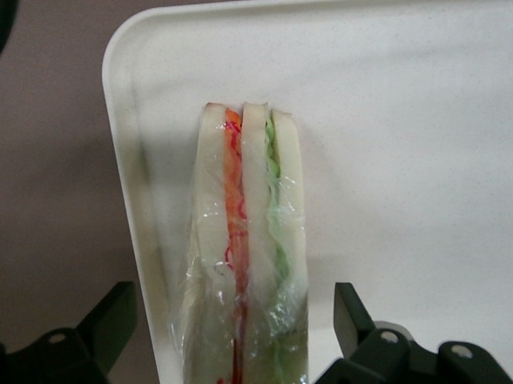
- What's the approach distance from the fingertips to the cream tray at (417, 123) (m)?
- about 0.030 m
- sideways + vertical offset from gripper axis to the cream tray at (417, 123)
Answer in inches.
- 3.8 in to the right, 3.1 in up
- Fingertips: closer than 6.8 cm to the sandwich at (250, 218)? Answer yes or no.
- yes
